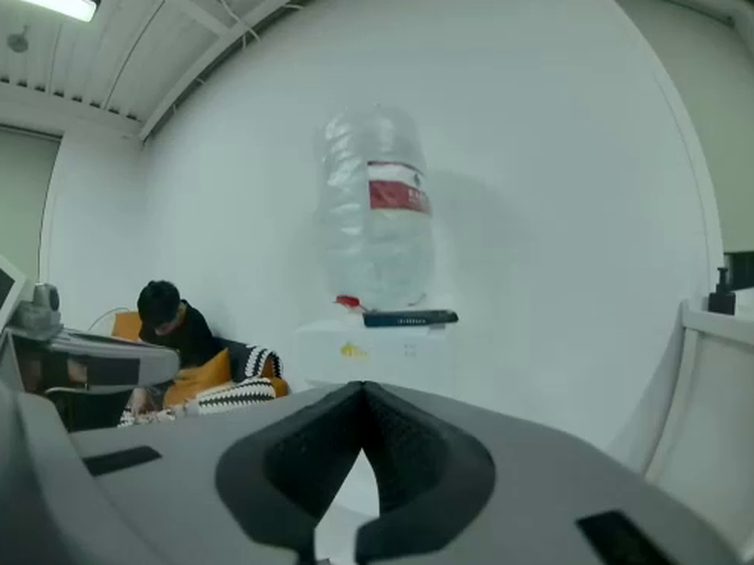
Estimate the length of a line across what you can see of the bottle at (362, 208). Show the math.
Real size: about 23.7 cm
Opposite edges: (318, 212), (428, 203)
Size in the image = sqrt((428 - 318)^2 + (212 - 203)^2) = 110 px
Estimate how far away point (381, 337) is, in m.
0.374
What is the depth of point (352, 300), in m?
0.458
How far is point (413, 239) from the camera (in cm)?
44.3
